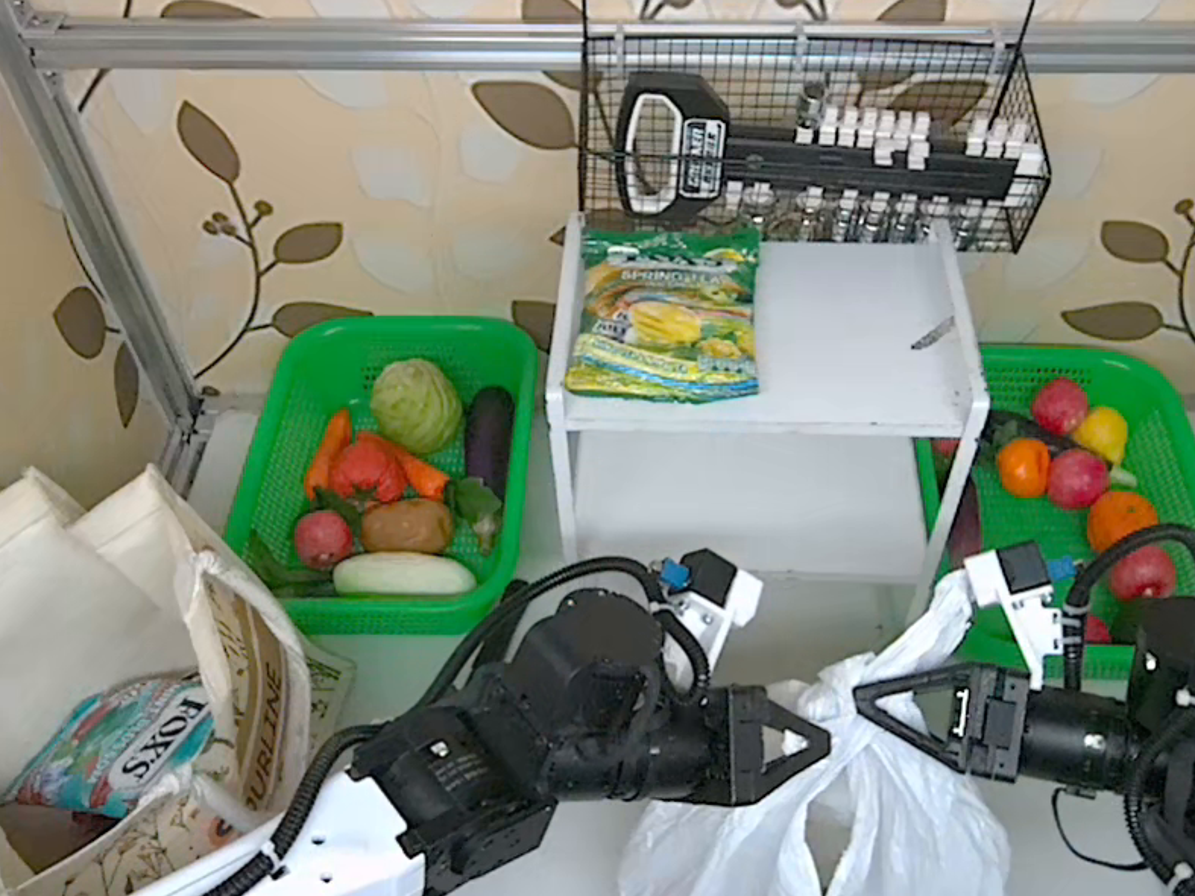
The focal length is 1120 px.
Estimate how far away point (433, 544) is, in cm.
106.0
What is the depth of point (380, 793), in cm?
52.2
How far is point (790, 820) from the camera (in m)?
0.72
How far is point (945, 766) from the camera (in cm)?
64.8
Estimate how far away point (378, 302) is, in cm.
114.0
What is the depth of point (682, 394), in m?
0.76
